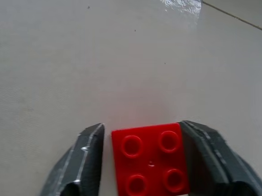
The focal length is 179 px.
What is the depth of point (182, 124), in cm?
8.9
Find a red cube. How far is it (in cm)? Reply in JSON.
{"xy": [150, 163], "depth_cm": 8.6}
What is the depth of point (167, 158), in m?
0.083
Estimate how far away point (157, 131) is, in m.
0.088
